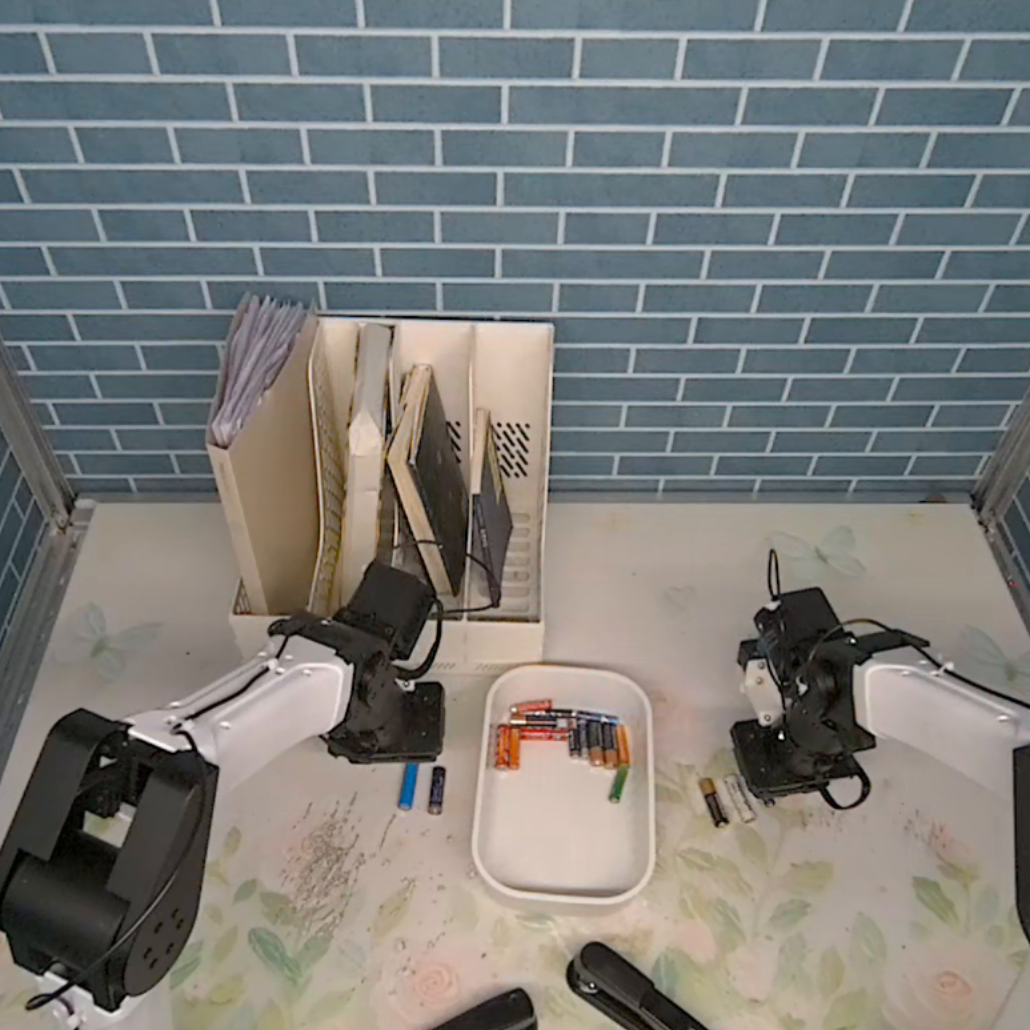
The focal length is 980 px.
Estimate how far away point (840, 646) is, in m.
0.729
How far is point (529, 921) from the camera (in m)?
0.894
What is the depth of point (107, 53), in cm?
86.2
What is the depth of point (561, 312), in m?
1.066
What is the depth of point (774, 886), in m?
0.919
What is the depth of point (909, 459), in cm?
124.2
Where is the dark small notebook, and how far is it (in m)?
(495, 516), 1.169 m
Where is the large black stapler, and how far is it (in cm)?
(656, 1017), 80.8 cm
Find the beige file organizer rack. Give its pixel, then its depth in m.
(419, 451), 0.974 m
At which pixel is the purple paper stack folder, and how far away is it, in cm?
(264, 336), 95.8 cm
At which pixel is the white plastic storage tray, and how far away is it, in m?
(570, 842), 0.946 m
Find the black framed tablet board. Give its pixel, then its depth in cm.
(425, 433), 99.5 cm
